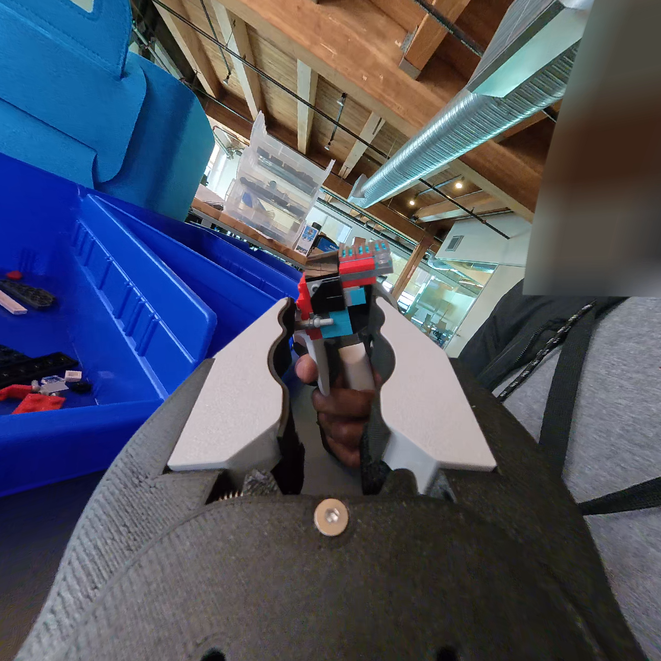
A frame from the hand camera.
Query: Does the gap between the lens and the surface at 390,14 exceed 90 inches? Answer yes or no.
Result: yes
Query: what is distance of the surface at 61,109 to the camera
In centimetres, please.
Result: 31.4
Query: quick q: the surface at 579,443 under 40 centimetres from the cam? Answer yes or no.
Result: yes
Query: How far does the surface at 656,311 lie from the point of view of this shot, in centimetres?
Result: 19.8
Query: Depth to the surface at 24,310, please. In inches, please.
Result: 8.7
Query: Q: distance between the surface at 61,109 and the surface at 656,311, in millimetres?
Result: 598
